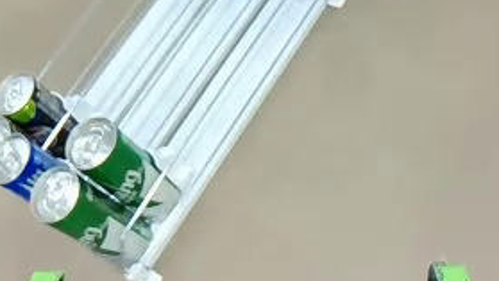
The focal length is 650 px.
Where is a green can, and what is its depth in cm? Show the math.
Location: (97, 151)
Endpoints: (105, 189), (141, 149)
Apparent span = √((141 - 105)² + (189 - 149)²) = 54 px
True span ≈ 4.8 cm
Distance = focal length × true span / apparent span = 650 × 4.8 / 54 = 57.8 cm
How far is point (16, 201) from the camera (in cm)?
73.5
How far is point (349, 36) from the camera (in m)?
0.686
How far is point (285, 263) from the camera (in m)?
0.583
